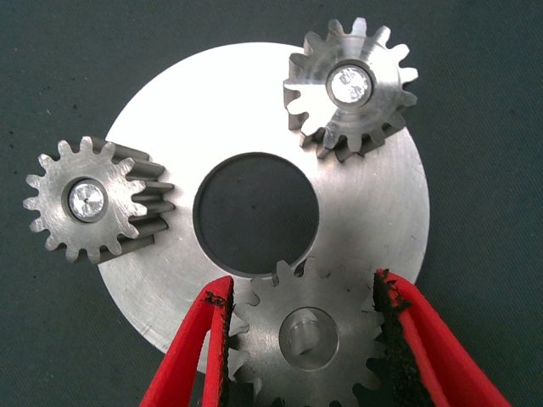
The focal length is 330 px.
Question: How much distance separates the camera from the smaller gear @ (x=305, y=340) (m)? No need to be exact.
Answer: Along the camera's viewing axis, the smaller gear @ (x=305, y=340) is 0.09 metres out.

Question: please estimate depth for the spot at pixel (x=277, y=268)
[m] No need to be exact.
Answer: From the viewpoint of this photo, the spot at pixel (x=277, y=268) is 0.09 metres away.

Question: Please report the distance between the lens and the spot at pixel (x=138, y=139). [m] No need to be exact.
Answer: From where the picture was taken, the spot at pixel (x=138, y=139) is about 0.13 metres away.

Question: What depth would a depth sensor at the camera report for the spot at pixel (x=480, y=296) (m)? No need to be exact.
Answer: In this image, the depth of the spot at pixel (x=480, y=296) is roughly 0.13 metres.

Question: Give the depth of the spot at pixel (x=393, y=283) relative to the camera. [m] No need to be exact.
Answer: Measured from the camera, the spot at pixel (x=393, y=283) is 0.08 metres away.

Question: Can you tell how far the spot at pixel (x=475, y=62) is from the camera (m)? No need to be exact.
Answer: The range from the camera to the spot at pixel (x=475, y=62) is 0.14 metres.

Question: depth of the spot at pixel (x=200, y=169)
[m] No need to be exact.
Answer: The estimated depth of the spot at pixel (x=200, y=169) from the camera is 0.13 metres.

